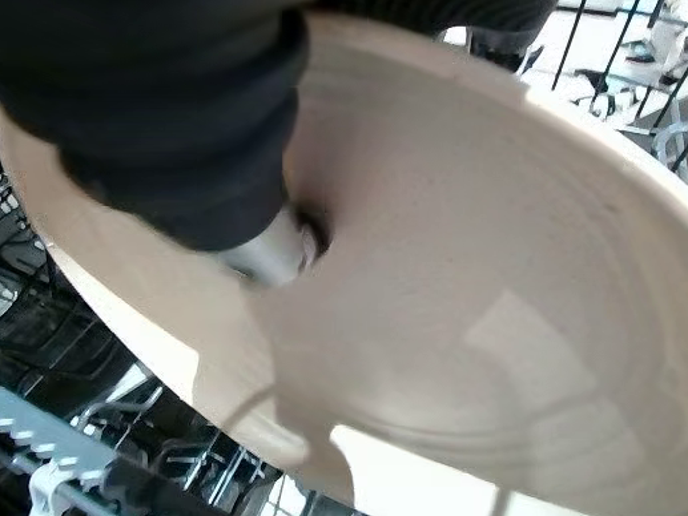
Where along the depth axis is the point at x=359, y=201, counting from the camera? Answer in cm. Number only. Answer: 11.5
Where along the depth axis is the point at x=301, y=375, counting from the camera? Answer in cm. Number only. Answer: 20.2
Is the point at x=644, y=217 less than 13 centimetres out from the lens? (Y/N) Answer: Y
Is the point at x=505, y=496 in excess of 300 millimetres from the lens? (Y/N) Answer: N
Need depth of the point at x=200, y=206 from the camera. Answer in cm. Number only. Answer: 7.3
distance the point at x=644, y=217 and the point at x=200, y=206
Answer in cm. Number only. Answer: 7.4
